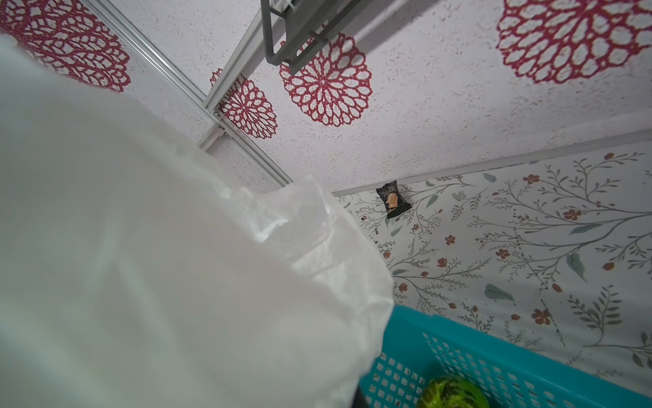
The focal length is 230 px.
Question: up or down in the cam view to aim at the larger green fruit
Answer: down

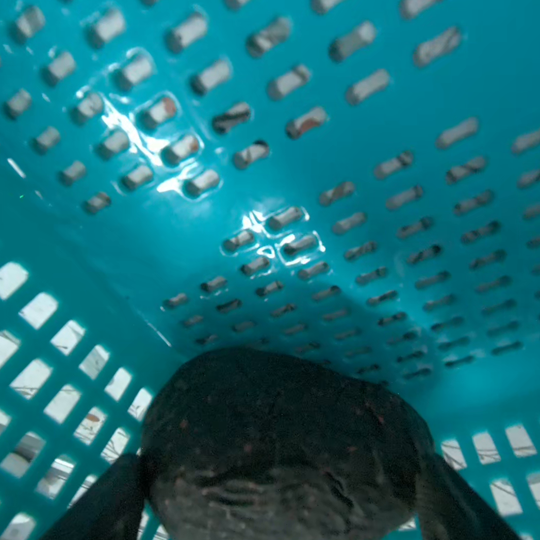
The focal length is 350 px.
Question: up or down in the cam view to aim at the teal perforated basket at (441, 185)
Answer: up

